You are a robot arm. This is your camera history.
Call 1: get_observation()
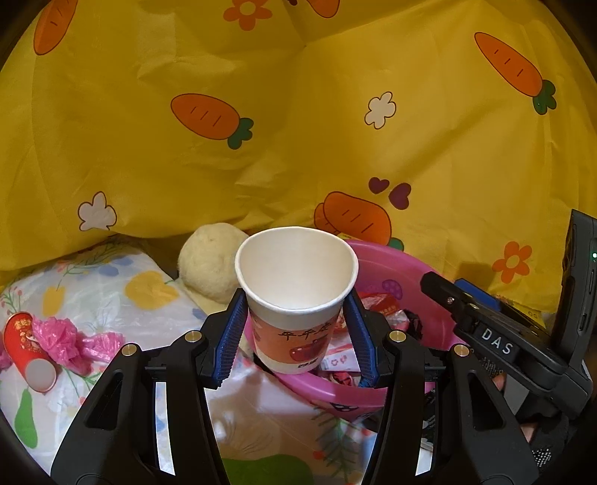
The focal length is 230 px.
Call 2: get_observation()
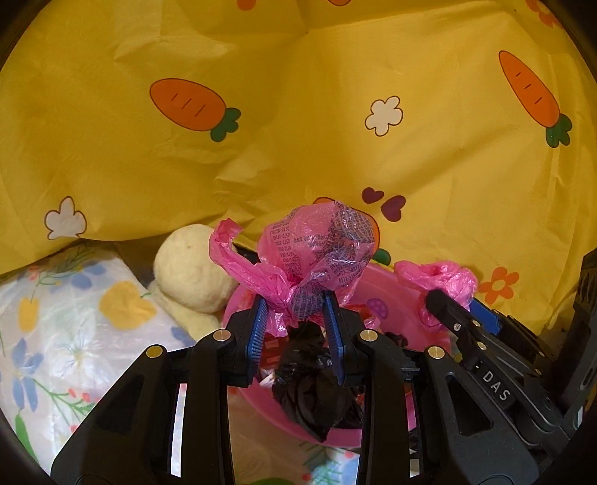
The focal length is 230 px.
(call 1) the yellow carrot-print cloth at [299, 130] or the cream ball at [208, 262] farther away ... the yellow carrot-print cloth
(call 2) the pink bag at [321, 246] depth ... 10.4cm
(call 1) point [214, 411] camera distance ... 15.1cm
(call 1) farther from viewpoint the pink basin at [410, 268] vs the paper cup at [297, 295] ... the pink basin
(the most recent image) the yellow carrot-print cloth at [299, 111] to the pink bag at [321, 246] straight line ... 34.6cm
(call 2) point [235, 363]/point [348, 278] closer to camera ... point [235, 363]
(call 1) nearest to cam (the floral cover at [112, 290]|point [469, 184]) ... the floral cover at [112, 290]
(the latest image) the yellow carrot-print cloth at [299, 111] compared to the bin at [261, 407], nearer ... the bin
